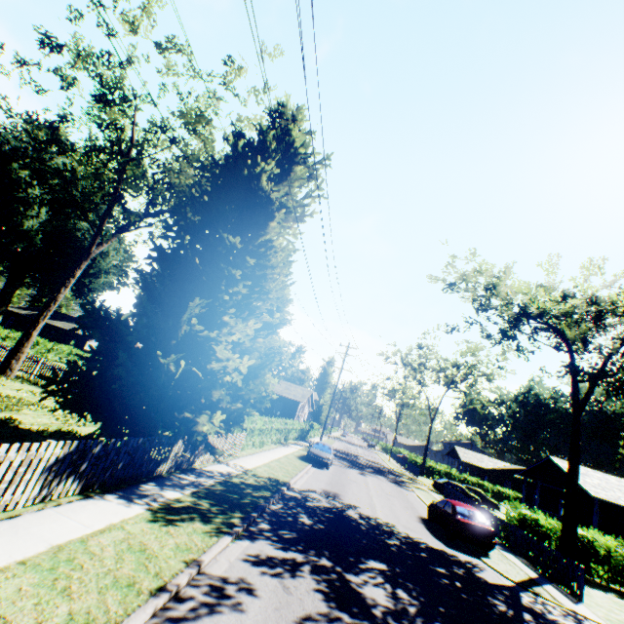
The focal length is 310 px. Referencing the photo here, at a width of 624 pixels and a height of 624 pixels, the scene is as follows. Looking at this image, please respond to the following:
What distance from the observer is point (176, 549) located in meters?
6.38

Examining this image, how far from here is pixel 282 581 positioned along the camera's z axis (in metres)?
6.73

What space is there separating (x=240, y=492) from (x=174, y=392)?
15.4 ft

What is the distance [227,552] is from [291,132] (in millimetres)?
15026

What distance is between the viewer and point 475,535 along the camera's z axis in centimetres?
1455

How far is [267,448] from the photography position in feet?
80.2

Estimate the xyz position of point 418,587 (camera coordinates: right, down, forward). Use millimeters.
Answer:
(2983, 7697, 8719)

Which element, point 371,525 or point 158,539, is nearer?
point 158,539

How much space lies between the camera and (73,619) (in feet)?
13.2

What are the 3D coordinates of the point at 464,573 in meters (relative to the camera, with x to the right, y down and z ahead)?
(5.42, 9.30, 11.09)

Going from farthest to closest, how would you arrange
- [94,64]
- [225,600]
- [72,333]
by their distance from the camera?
[72,333] > [94,64] > [225,600]

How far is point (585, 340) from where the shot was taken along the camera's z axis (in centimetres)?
2220

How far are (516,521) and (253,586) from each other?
19458 millimetres

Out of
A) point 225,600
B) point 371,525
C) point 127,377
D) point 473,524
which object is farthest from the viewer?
point 473,524

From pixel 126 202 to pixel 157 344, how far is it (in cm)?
2102

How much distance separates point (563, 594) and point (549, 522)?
6858mm

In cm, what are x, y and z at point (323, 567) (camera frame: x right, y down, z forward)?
(29, 654, 797)

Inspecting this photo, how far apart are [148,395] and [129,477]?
2.29 m

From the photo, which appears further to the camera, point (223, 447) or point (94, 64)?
point (94, 64)

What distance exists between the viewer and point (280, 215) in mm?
12055

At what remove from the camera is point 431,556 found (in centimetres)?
1177

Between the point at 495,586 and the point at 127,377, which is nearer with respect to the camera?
the point at 127,377

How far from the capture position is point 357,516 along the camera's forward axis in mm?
13812
